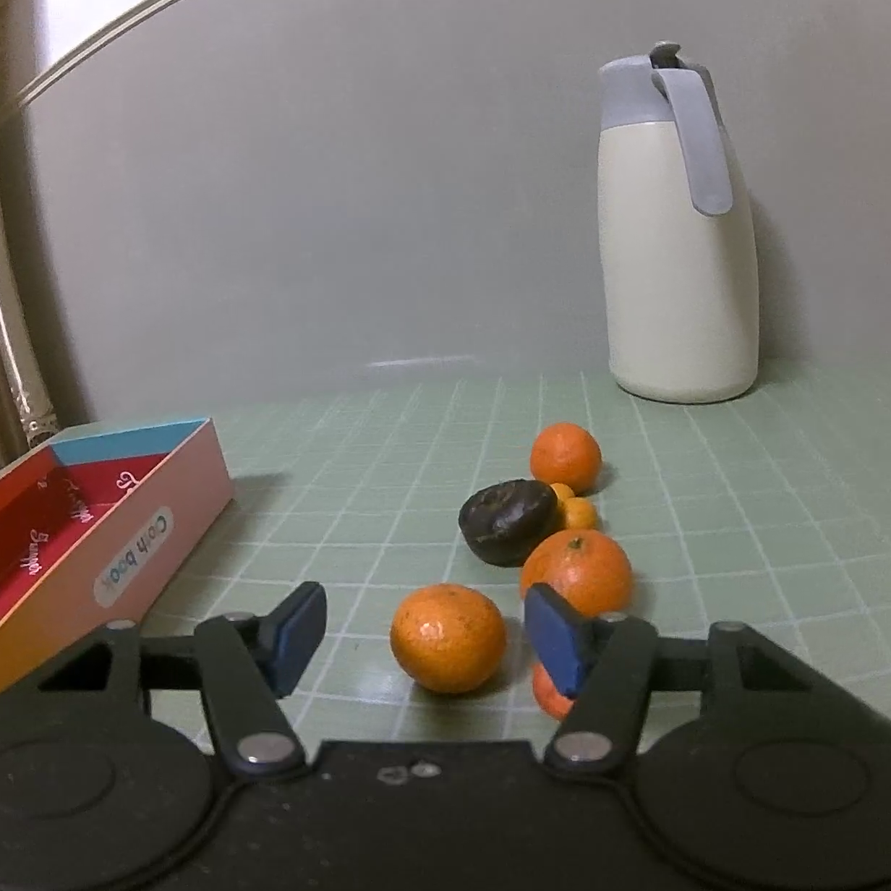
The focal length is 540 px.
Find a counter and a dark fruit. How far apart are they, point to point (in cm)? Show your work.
Counter: pixel (801, 496), depth ≈ 24.4 cm
Dark fruit: pixel (508, 520), depth ≈ 23.6 cm
Offset in the image plane ≈ 17.0 cm
Depth offset = 24.4 - 23.6 = 0.8 cm
Straight-line distance = √(offset in the image plane² + depth offset²) = √(17.0² + 0.8²) = 17.0 cm
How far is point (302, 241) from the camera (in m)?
0.53
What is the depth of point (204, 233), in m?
0.56
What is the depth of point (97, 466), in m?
0.37
